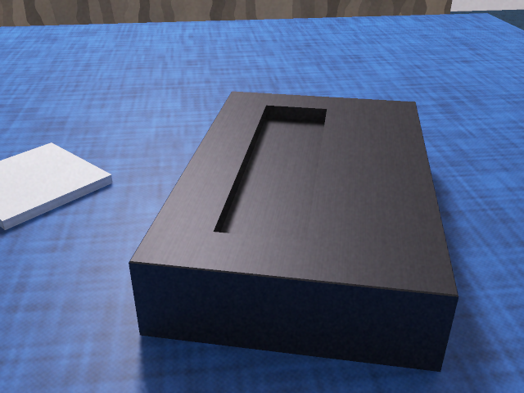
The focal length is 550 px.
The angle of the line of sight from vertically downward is 59 degrees.
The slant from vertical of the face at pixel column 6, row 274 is 90 degrees.
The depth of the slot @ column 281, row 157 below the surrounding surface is 0.8 cm.
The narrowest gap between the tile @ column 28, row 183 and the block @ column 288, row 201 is 6.1 cm.
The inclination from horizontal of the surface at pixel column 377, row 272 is 0 degrees.
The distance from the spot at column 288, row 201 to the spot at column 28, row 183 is 16.5 cm.
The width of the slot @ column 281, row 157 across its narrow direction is 3.8 cm.
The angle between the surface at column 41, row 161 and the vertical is 90 degrees.
